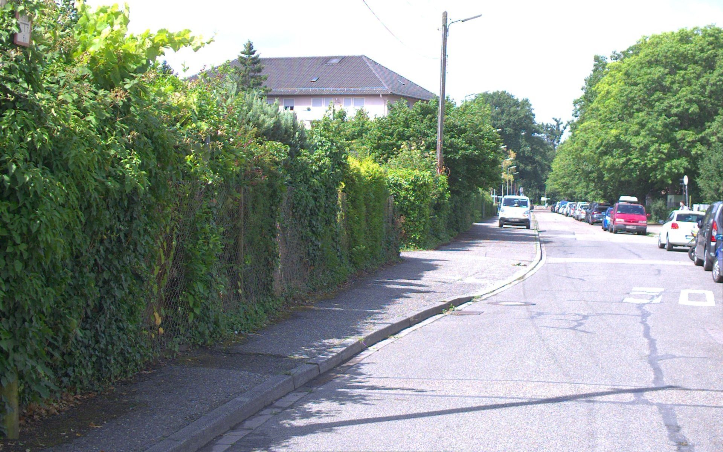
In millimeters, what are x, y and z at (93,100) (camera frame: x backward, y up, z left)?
(-8700, 811, 1788)

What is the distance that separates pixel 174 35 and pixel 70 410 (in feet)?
8.93

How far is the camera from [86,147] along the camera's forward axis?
7.56 meters

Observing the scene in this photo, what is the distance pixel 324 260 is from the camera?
18.8 metres

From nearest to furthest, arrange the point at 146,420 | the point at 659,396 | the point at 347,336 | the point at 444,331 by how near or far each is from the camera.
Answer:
1. the point at 146,420
2. the point at 659,396
3. the point at 347,336
4. the point at 444,331

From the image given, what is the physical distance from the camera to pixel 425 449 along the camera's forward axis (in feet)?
27.3

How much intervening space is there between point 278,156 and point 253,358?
3.85 metres

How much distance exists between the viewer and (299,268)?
57.1ft

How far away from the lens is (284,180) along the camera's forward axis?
1525 centimetres

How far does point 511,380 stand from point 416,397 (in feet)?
4.69

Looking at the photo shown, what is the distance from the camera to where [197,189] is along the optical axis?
11780mm

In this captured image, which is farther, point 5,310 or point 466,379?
point 466,379

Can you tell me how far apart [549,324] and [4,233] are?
37.8 feet

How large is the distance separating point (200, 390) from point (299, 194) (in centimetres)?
730

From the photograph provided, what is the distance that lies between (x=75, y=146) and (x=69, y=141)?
66mm

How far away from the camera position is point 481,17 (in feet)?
141

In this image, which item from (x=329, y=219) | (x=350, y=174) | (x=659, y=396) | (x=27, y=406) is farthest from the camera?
(x=350, y=174)

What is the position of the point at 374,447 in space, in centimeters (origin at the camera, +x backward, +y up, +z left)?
(-833, -145, -10)

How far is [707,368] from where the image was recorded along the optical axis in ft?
42.3

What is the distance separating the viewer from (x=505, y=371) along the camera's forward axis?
1219 centimetres

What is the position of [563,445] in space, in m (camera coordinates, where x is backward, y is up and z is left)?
(-8.47, -1.46, -1.34)

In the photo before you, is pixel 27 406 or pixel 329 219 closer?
pixel 27 406
